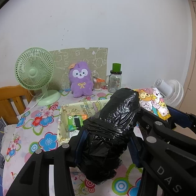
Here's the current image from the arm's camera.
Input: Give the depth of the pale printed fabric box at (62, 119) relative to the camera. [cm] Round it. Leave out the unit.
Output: 27
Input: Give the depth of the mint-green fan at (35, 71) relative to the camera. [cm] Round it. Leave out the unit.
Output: 32
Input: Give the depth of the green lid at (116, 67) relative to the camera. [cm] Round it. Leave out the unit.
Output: 52
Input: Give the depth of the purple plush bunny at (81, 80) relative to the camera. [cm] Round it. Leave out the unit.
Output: 52
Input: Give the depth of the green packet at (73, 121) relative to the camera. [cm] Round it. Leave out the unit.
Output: 31
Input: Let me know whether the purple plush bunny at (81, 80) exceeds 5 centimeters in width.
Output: yes
